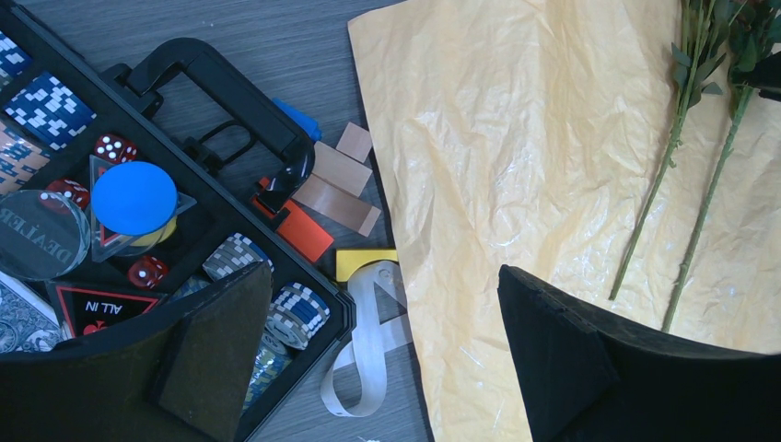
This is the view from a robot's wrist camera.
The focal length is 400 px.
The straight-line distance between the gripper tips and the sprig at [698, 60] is 41.6 cm.
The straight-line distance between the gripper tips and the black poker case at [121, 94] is 23.9 cm.
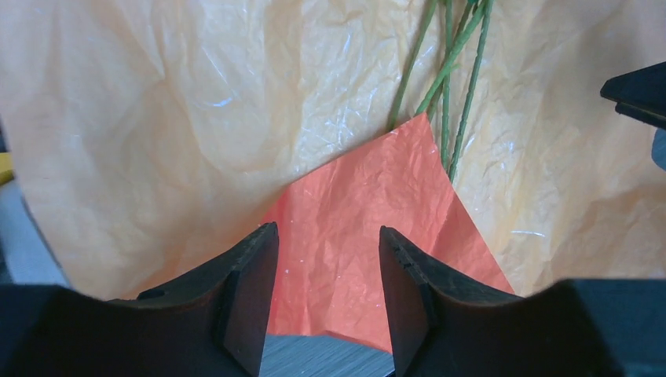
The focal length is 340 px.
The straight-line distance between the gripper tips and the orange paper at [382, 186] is 10.8 cm.
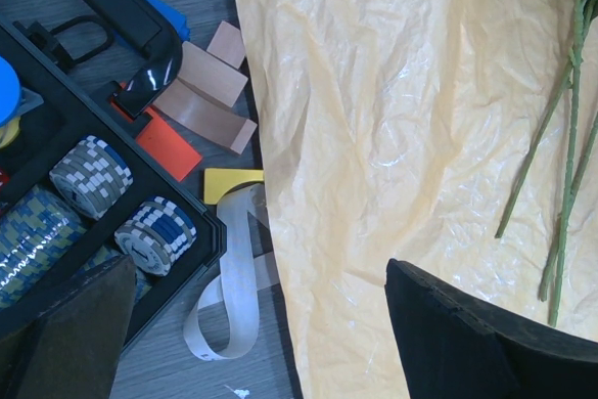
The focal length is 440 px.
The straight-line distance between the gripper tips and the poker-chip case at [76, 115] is 17.4 cm.
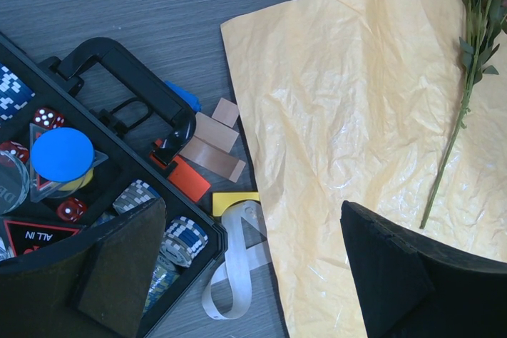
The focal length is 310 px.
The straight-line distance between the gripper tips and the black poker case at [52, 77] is 24.9 cm.
